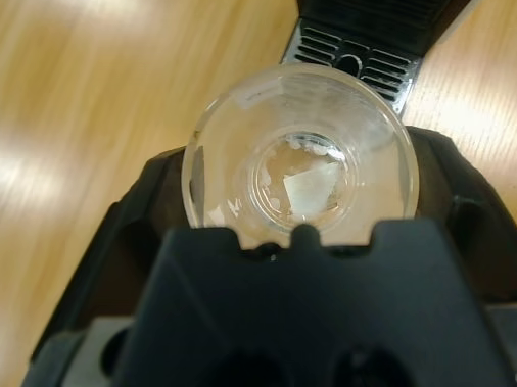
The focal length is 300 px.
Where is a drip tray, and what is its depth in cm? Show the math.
Location: (388, 70)
Edge pixels: (290, 41), (411, 86)
Span in pixels = √((411 - 290)² + (86 - 41)²) = 129 px
Real span ≈ 8.1 cm
Depth = focal length × real span / span in pixels = 300 × 8.1 / 129 = 18.8 cm
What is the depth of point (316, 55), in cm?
19.3
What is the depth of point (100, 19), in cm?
23.2
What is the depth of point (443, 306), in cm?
4.4
